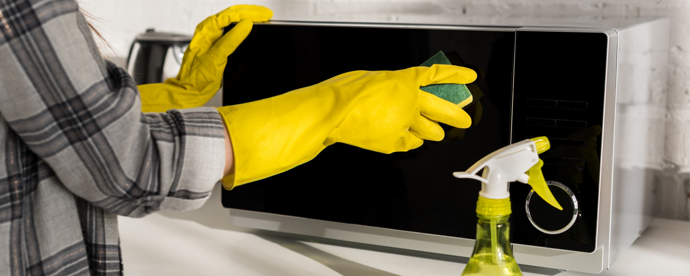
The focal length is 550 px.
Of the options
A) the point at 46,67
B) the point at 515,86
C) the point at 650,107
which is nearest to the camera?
the point at 46,67

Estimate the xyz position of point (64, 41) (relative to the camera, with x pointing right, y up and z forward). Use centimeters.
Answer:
(-21, 7, 41)

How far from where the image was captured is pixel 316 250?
0.83 meters

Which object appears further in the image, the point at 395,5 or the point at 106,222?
the point at 395,5

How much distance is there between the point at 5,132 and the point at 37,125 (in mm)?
55

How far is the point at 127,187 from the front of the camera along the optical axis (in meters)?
0.45

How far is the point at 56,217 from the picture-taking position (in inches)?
19.2

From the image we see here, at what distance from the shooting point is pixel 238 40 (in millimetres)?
818

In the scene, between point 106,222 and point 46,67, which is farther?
point 106,222

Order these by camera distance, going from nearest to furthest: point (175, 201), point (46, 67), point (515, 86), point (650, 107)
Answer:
point (46, 67)
point (175, 201)
point (515, 86)
point (650, 107)

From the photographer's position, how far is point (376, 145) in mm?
658

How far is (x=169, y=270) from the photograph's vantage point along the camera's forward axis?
2.44 ft

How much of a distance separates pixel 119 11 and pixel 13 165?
1190 millimetres

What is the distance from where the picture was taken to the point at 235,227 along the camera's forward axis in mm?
942

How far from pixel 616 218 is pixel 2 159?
2.27ft

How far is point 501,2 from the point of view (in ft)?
3.50

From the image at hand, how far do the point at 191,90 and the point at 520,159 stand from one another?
1.88 ft

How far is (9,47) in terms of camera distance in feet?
1.31

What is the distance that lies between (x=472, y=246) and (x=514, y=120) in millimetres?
185

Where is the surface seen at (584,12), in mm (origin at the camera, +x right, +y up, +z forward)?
(438, 230, 1004)

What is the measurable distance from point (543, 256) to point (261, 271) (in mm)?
375

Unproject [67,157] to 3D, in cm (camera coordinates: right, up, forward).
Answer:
(-22, -2, 44)
